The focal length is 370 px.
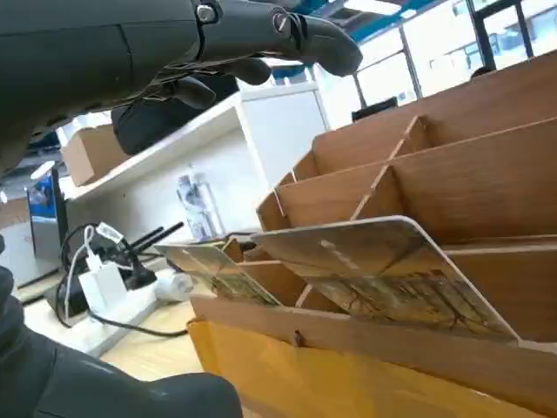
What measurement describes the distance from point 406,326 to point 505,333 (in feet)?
0.09

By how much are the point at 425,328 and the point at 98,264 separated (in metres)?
0.40

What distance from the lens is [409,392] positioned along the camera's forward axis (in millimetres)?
114

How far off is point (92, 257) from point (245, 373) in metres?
0.30

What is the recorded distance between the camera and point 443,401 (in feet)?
0.34

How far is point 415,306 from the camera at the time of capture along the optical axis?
3.87 inches

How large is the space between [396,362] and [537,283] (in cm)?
4.6

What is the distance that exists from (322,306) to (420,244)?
0.09 metres

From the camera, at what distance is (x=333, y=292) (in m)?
0.11

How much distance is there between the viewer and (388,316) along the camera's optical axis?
113 millimetres

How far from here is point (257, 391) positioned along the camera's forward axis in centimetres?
18.5

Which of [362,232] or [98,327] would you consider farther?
[98,327]

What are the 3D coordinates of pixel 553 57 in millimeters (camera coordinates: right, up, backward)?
(124, 68, -170)

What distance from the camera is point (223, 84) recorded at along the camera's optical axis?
71.6 cm

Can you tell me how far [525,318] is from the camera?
0.370 feet

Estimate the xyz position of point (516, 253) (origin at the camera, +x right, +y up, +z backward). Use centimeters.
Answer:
(6.7, -1.3, -10.6)

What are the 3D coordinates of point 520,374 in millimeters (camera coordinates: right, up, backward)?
(56, -39, -88)

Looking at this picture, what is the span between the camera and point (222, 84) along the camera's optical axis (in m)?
0.71

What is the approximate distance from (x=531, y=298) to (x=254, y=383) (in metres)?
0.13
